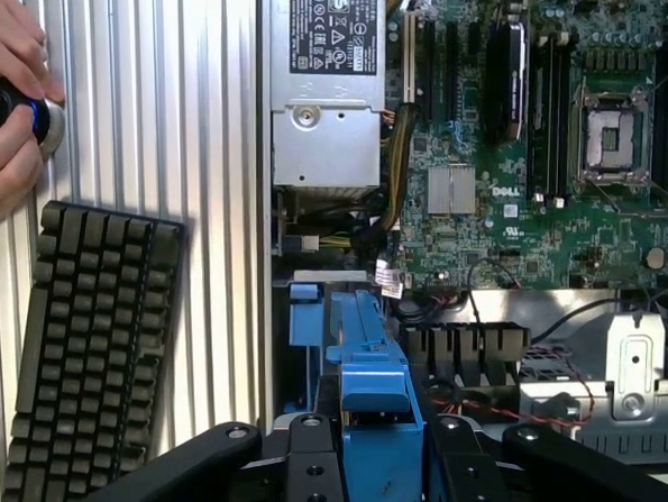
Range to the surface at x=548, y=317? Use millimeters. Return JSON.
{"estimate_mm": 438}
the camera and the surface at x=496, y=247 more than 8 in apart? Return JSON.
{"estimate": true}
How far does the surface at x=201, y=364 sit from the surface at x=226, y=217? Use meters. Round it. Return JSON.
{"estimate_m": 0.15}
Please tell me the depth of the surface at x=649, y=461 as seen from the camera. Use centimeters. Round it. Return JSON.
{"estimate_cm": 35}
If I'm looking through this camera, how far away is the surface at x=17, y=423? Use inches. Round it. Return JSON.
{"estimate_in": 16}
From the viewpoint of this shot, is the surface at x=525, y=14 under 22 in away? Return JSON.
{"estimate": true}
